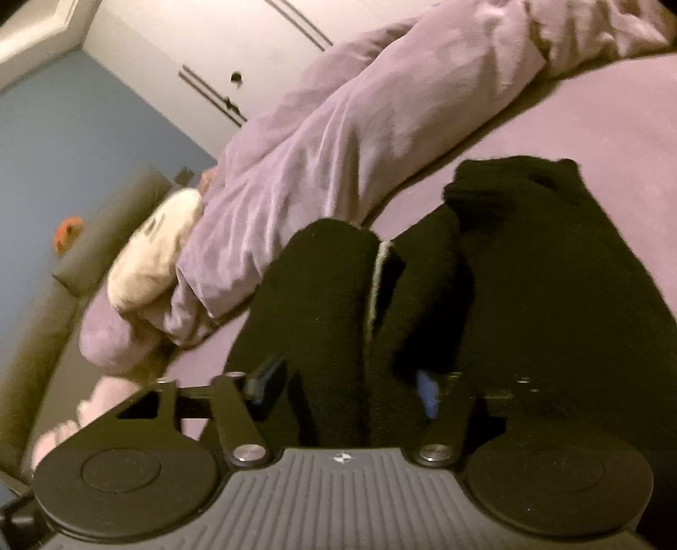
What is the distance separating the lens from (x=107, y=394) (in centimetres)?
56.6

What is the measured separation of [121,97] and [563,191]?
264.6cm

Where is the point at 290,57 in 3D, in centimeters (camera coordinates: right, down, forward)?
(-31.6, -137.0, 151.8)

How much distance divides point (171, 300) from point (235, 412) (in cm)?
56.3

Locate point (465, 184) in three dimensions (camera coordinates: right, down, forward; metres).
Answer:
(0.068, -0.056, 0.160)

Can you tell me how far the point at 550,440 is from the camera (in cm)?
5.2

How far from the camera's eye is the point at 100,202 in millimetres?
1409

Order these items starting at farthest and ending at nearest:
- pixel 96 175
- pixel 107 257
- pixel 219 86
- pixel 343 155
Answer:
pixel 219 86 → pixel 96 175 → pixel 107 257 → pixel 343 155

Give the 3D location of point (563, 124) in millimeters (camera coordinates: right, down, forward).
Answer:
(206, -151, 213)

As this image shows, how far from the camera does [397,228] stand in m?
0.319

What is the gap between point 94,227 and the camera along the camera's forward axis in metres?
1.130

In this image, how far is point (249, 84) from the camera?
1.674m

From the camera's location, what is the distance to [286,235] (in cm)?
39.4

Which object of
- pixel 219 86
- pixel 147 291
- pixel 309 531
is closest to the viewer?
pixel 309 531

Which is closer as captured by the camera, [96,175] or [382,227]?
[382,227]

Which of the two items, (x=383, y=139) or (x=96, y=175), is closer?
(x=383, y=139)

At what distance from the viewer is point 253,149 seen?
2.120 feet

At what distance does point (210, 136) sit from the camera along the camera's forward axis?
6.564ft

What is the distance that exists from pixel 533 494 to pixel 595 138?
0.276 meters

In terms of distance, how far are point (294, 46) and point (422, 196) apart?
70.37 inches

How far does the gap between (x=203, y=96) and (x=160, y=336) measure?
73.93 inches

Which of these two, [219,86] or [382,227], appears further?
[219,86]

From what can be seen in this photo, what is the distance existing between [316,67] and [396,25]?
0.196 metres
